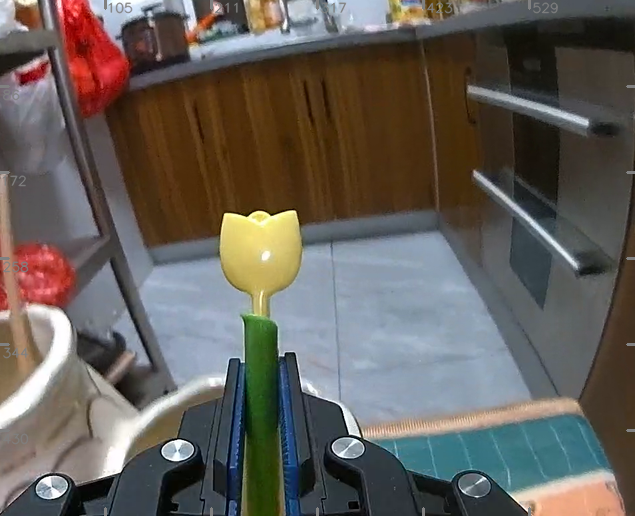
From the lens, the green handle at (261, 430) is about 10.4 centimeters away.
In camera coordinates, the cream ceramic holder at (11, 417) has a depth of 8.0 centimeters.
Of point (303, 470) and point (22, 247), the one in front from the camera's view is point (303, 470).
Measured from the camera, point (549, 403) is 21.6 centimeters away.
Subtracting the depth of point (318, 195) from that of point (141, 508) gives -147.7 centimeters.
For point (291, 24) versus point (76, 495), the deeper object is point (291, 24).
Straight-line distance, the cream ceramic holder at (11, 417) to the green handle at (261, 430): 6.9 centimeters.
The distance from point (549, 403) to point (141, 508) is 24.3 centimeters.
